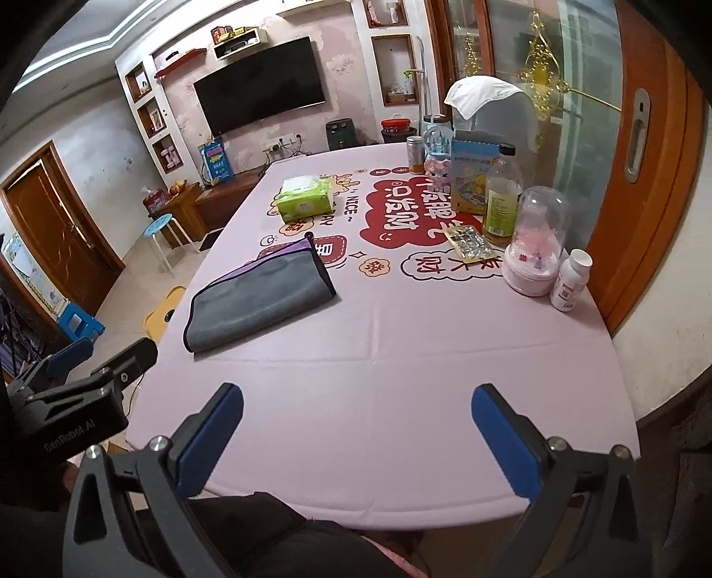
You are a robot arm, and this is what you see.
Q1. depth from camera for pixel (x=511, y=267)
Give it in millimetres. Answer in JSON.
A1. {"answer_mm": 400}

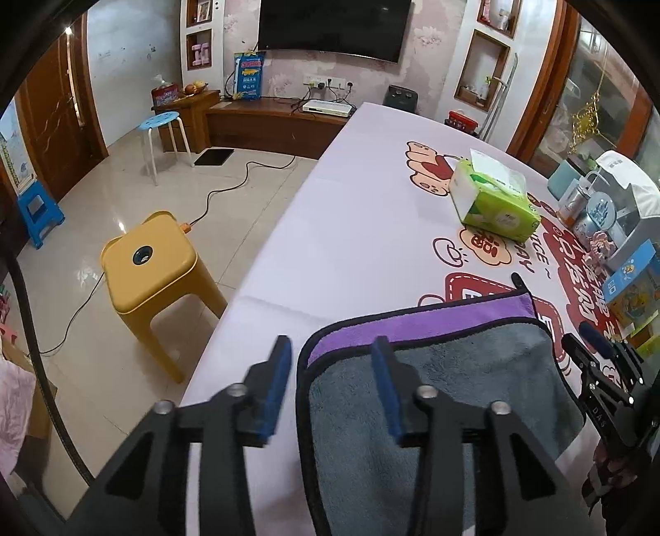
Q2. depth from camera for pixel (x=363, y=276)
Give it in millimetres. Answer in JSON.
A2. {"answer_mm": 246}

